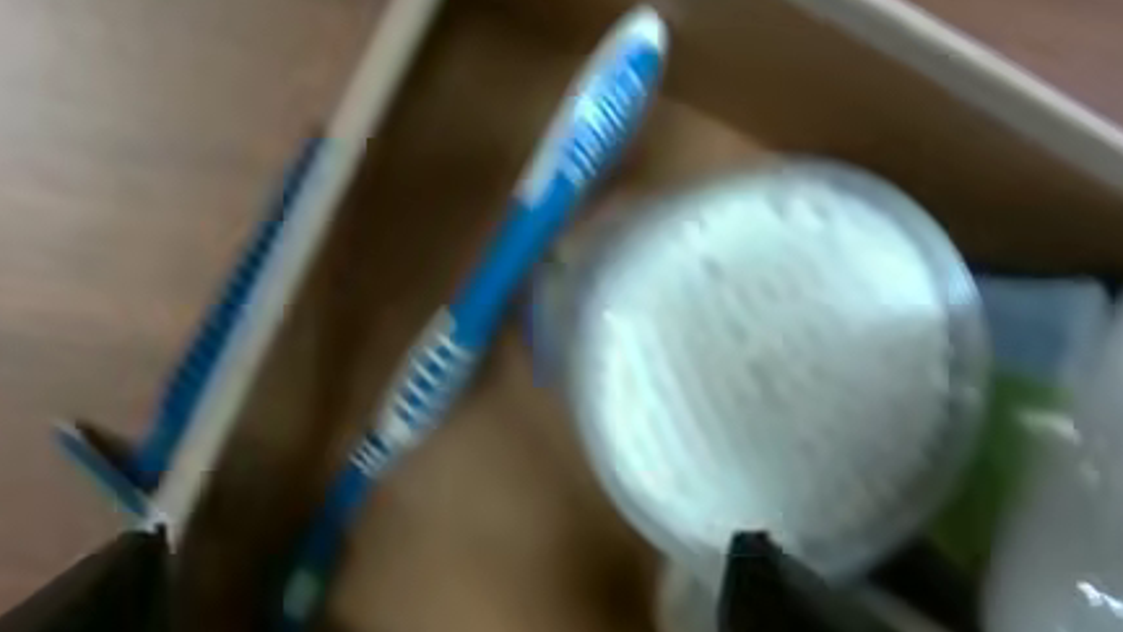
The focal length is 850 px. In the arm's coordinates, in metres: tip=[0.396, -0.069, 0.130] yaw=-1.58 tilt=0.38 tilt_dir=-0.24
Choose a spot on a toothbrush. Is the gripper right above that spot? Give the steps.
Toothbrush: at (477, 313)
Where the gripper would land: (408, 378)
Offset right in the image ≈ 0.016 m
Offset up in the image ≈ 0.016 m
Image right, in the arm's axes = (cos(yaw), sin(yaw)) = (cos(-1.58), sin(-1.58)) = (-0.009, -1.000)
Image up, in the arm's axes = (-sin(yaw), cos(yaw)) = (1.000, -0.009)
Move = offset right * image right + offset up * image up = 0.016 * (-0.009, -1.000) + 0.016 * (1.000, -0.009) = (0.016, -0.016) m
Target = tip + move = (0.396, -0.069) + (0.016, -0.016) = (0.412, -0.085) m
Length of the move = sqrt(0.016^2 + (-0.016)^2) = 0.023 m
Lined up (within 0.02 m)? 0.023 >= 0.02, so no
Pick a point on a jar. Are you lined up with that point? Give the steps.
Jar: at (778, 368)
Where the gripper would land: (408, 378)
Offset right in the image ≈ 0.064 m
Offset up in the image ≈ 0.013 m
Image right, in the arm's axes = (cos(yaw), sin(yaw)) = (cos(-1.58), sin(-1.58)) = (-0.009, -1.000)
Image up, in the arm's axes = (-sin(yaw), cos(yaw)) = (1.000, -0.009)
Move = offset right * image right + offset up * image up = 0.064 * (-0.009, -1.000) + 0.013 * (1.000, -0.009) = (0.012, -0.064) m
Target = tip + move = (0.396, -0.069) + (0.012, -0.064) = (0.408, -0.133) m
Length of the move = sqrt(0.012^2 + (-0.064)^2) = 0.065 m
Lined up (within 0.02 m)? 0.065 >= 0.02, so no
